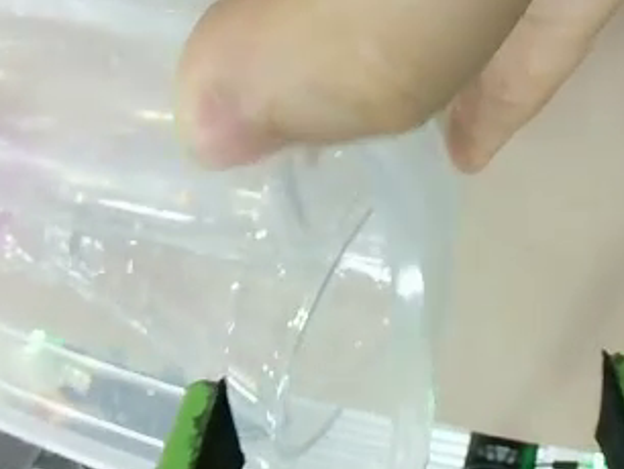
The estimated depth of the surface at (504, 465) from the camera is 73 centimetres.
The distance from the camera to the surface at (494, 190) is 42 centimetres.
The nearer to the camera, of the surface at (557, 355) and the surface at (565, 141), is the surface at (565, 141).
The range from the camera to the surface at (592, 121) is 36 centimetres.
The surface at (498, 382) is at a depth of 53 centimetres.
